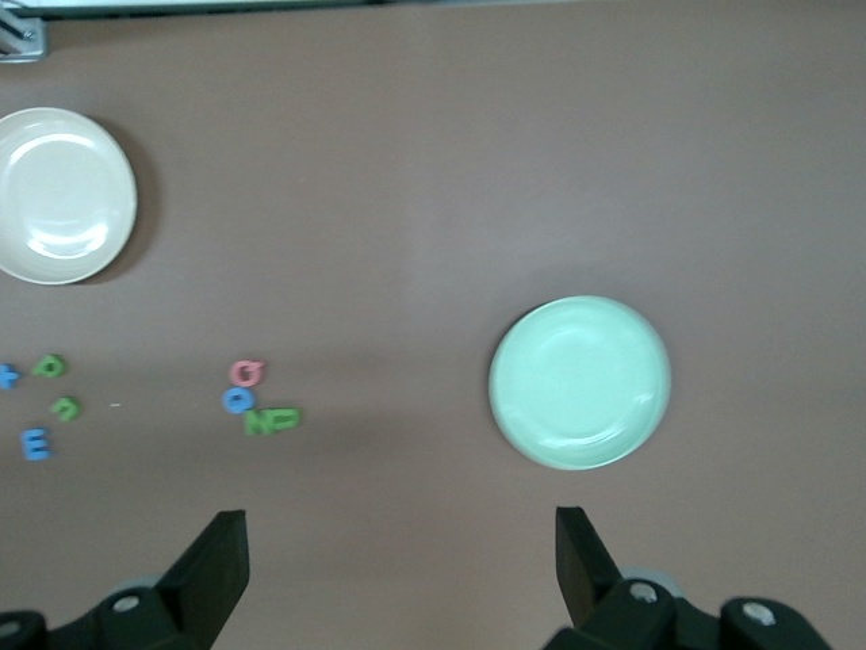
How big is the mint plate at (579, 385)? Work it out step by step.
True span ≈ 20.7 cm
Edge pixels: (489, 383), (670, 383)
Span in the image = 670 − 489 = 181 px
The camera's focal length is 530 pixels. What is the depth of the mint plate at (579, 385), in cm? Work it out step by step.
Distance = focal length × true span ÷ span in the image = 530 × 20.7 ÷ 181 = 60.6 cm
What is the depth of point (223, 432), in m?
0.631
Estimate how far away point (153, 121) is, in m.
0.608
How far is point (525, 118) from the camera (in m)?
0.599
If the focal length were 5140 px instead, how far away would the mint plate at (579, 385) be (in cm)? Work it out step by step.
Distance = focal length × true span ÷ span in the image = 5140 × 20.7 ÷ 181 = 587.8 cm
